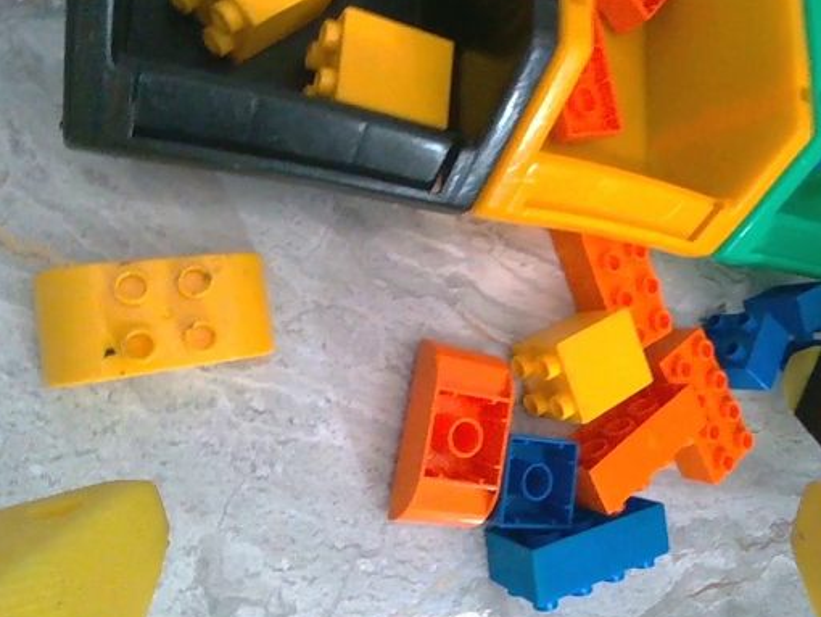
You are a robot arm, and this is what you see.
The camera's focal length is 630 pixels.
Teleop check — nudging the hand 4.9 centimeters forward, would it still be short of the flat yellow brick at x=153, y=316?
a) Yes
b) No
a) Yes
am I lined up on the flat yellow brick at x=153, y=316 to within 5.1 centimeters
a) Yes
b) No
b) No
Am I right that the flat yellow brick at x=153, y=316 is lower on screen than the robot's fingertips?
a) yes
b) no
b) no
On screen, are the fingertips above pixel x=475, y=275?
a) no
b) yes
a) no
